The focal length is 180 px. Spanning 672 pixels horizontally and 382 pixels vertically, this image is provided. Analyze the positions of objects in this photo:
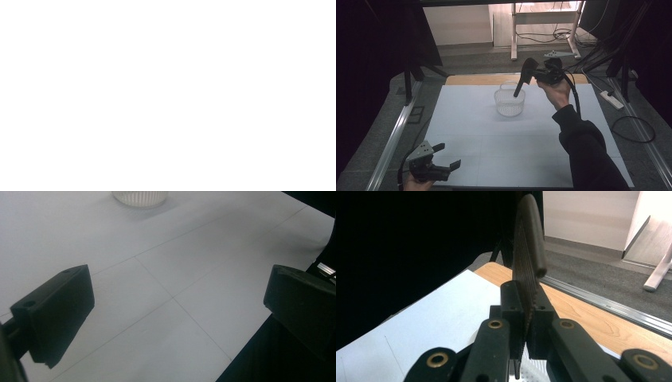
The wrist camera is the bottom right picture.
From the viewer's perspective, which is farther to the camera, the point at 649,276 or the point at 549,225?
the point at 549,225

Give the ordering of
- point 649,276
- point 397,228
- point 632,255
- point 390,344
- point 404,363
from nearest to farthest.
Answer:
1. point 404,363
2. point 390,344
3. point 397,228
4. point 649,276
5. point 632,255

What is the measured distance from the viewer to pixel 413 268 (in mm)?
1051

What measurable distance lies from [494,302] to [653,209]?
7.273 ft

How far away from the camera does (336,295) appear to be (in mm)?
819

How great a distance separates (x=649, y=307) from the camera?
1112mm

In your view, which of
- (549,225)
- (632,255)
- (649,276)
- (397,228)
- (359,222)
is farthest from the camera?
(549,225)

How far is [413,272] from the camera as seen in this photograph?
3.474ft

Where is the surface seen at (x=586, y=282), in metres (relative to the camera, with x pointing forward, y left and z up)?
(1.371, -0.627, 0.028)

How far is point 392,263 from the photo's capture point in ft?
3.118

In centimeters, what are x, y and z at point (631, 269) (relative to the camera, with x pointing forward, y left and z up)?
(139.0, -99.0, 13.2)

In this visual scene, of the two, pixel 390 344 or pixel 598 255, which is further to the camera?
pixel 598 255

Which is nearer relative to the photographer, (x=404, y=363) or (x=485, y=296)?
(x=404, y=363)

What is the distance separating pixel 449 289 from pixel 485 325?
498 mm

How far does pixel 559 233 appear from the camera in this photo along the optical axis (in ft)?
5.834

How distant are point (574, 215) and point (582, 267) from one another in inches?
18.37

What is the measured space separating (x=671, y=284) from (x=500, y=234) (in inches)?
50.53

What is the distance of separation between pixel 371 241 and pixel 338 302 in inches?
12.75

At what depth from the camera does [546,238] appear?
75.41 inches

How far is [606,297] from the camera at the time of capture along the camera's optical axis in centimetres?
122.7

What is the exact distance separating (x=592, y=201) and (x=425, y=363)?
66.10 inches

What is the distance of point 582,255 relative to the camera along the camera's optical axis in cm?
164.0

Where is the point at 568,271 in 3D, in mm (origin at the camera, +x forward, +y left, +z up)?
(1503, -535, 121)
